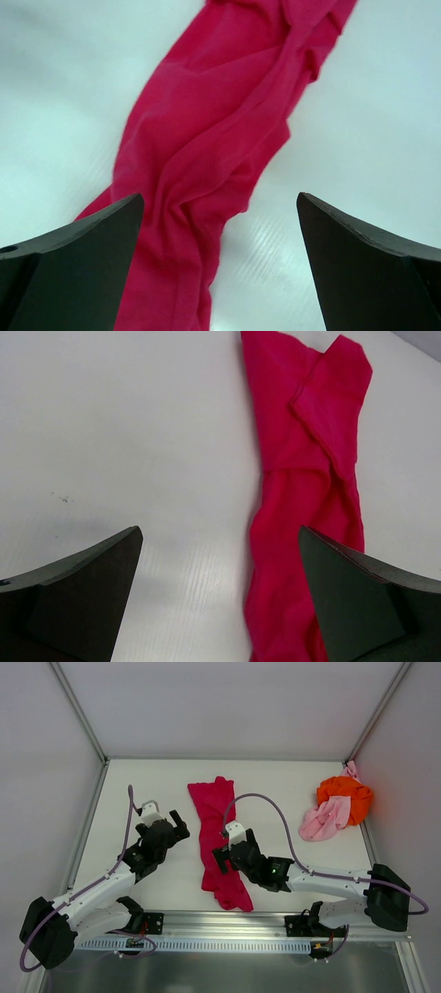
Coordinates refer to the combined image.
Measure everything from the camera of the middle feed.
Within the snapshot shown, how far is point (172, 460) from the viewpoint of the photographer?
285 mm

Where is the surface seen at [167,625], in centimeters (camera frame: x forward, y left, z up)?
(25.1, 5.1, -11.6)

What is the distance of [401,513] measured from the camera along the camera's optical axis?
1.301 ft

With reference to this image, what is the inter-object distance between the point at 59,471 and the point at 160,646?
0.606 ft

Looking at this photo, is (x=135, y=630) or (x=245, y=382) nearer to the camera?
(x=135, y=630)

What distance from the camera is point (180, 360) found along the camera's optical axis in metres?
0.31

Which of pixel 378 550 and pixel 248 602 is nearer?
pixel 248 602

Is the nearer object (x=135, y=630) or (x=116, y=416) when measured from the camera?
(x=135, y=630)

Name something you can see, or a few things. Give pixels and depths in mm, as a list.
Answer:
- strip [303,503]: 304 mm

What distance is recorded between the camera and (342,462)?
0.32m

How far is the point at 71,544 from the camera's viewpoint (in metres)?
0.24

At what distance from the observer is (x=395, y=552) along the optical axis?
14.82 inches

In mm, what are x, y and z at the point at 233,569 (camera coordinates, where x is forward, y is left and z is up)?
(284, -12, -73)

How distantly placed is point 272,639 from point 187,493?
0.551 ft

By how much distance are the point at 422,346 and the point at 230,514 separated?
0.53 meters

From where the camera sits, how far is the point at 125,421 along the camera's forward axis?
27.6cm

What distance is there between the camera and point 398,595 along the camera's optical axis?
0.07 metres

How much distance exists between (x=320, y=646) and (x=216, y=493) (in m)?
0.18
